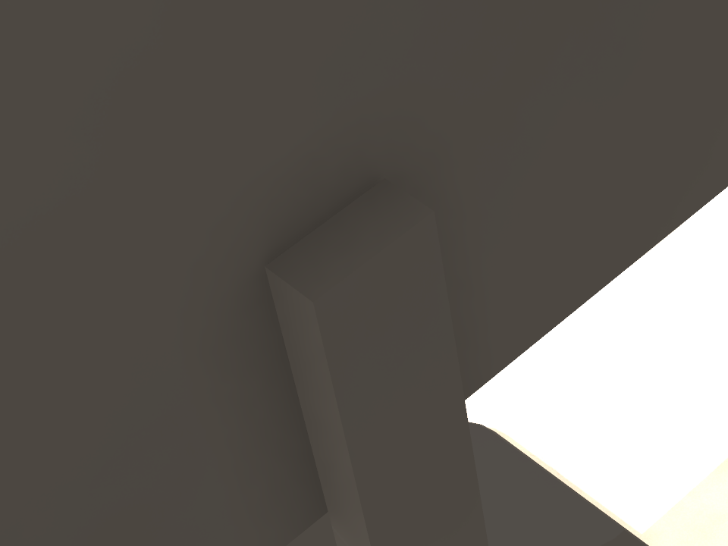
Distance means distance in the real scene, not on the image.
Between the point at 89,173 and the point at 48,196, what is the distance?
15mm

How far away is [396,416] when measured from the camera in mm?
708

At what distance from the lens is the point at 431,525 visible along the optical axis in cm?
76.2

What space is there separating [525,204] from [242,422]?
143 millimetres

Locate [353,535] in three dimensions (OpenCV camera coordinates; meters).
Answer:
(-0.004, 0.101, 0.747)

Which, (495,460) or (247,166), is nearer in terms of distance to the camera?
(247,166)

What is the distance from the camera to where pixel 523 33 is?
0.693 meters

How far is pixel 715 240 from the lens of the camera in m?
1.017

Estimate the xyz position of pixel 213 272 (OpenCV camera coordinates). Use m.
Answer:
(-0.049, 0.000, 0.641)

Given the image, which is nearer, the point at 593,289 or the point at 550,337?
the point at 593,289

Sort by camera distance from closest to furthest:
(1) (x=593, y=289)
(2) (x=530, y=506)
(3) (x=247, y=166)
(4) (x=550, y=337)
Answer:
(3) (x=247, y=166) < (1) (x=593, y=289) < (2) (x=530, y=506) < (4) (x=550, y=337)

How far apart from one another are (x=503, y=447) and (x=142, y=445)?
307mm

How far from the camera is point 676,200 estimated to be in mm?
822

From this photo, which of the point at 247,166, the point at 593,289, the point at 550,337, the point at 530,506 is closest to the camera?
the point at 247,166

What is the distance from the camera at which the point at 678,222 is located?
833 mm

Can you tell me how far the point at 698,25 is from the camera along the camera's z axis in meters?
0.768

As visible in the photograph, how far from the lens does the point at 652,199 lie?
0.809m

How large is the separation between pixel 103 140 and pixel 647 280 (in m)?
0.484

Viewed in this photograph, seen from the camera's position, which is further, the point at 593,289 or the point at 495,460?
the point at 495,460

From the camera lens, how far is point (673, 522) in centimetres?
89.9

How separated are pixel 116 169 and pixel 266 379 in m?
0.129

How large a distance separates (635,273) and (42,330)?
0.475 meters

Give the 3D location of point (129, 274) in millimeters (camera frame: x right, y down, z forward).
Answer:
(-74, 1, 614)
